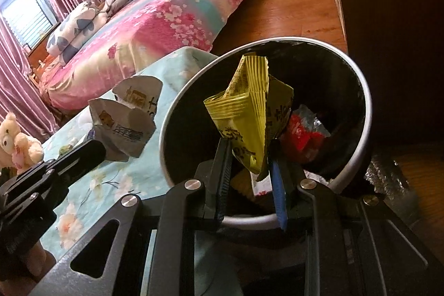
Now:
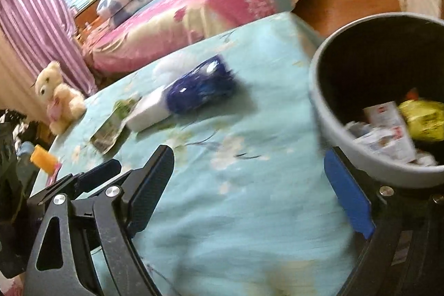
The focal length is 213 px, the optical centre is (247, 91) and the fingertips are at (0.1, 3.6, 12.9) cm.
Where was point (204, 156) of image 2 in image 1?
[111, 192]
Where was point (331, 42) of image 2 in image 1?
[192, 85]
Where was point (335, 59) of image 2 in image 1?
[193, 101]
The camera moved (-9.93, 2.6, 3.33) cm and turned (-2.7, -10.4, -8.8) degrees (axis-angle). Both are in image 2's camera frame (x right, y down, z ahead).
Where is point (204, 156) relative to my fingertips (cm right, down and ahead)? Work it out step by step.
In image 1: (111, 192)
Lens distortion: too large to triangulate
Depth ≈ 19.3 cm
Right of the camera ≈ -4.1 cm
Down from the camera ≈ 6.1 cm
From the fingertips = (right, down, depth) - fingertips = (-4.1, 6.1, 19.3) - (0.1, 3.6, 12.9) = (-4.2, 2.5, 6.4) cm
Between the fingers? no
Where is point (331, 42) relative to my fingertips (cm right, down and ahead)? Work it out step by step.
In image 1: (192, 85)
Lens distortion: too large to triangulate
Depth ≈ 19.1 cm
Right of the camera ≈ 8.2 cm
Down from the camera ≈ -4.7 cm
From the fingertips = (right, down, depth) - fingertips = (8.2, -4.7, 19.1) - (0.1, 3.6, 12.9) = (8.1, -8.3, 6.2) cm
Between the fingers? no
